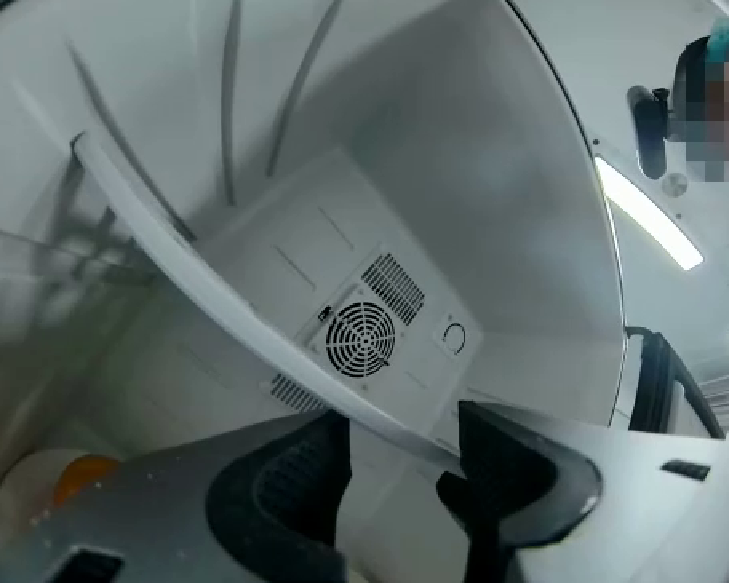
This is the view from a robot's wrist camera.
(1) Relative to the camera, is the round fan grille at pixel (360, 337) nearer than the surface at (432, 334)?
Solution: Yes
(2) How much more distant from the viewpoint is the slotted vent at pixel (397, 289) than the surface at (541, 155)? Answer in a sentence.
Solution: With the surface at (541, 155) set to zero depth, the slotted vent at pixel (397, 289) sits at 15.6 cm.
(3) Pick the nearer of the surface at (216, 130) and the surface at (294, 387). Answer in a sentence.
Solution: Of the surface at (216, 130) and the surface at (294, 387), the shallower in depth is the surface at (216, 130).
(4) Please tell me the depth of the surface at (306, 197) as seen from the camera. Answer in a sentence.
Solution: The image puts the surface at (306, 197) at a depth of 23.0 cm.
(5) depth check: the surface at (603, 337) vs the surface at (587, 190), which is farther
Answer in a sentence.
Solution: Of the surface at (603, 337) and the surface at (587, 190), the one sitting further away is the surface at (603, 337).
(6) Give me the direct distance from the round fan grille at pixel (360, 337) to the slotted vent at pixel (397, 289). Answer in a sentence.
Solution: As the crow flies, the round fan grille at pixel (360, 337) to the slotted vent at pixel (397, 289) is 7.3 cm.
